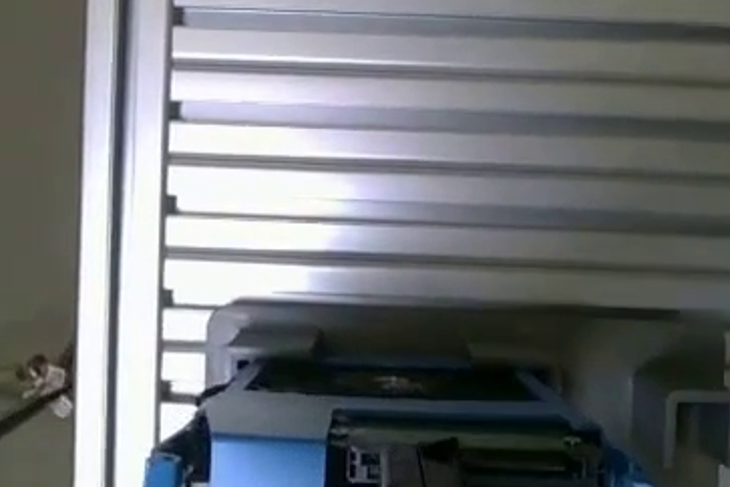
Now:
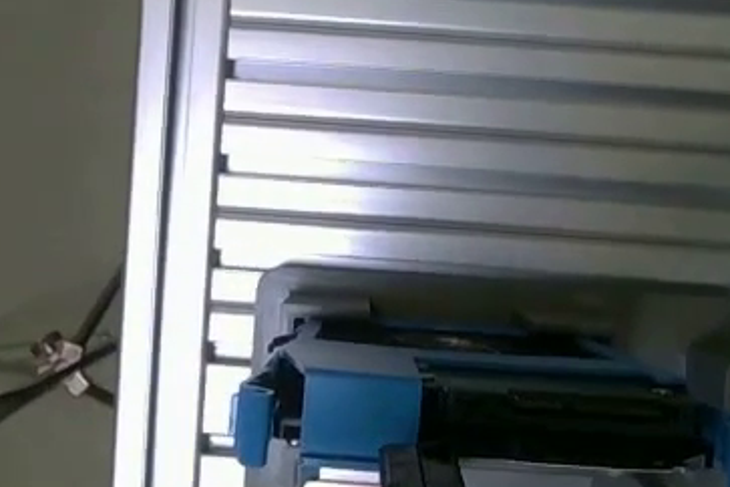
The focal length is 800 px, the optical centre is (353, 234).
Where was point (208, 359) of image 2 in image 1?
[162, 398]
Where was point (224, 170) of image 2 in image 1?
[172, 210]
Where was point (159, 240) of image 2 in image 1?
[113, 281]
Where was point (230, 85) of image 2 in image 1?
[175, 127]
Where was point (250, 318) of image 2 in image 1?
[201, 357]
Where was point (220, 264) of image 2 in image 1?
[171, 303]
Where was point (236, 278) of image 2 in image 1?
[187, 317]
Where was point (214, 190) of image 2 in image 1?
[162, 231]
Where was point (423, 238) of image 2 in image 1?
[373, 272]
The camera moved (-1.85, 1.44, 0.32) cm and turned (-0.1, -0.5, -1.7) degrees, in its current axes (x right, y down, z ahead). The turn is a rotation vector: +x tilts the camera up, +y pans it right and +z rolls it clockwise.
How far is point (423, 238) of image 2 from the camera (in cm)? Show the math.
Same point in image 1: (373, 272)
Lens distortion: small
Corrected for the turn = (373, 272) rotated by (0.1, 0.5, 1.7) degrees = (379, 271)
Shift in x = 379 - 423 = -44 px
Pixels from centre = 379 - 353 = 26 px
Depth = (focal length * move right - pixels from centre * move ahead) / shift = (800 * (-1.85) - 26 * 0.32) / (-44) = (-1480 - 8.32) / (-44) = -1488.32 / (-44) = 33.8 cm
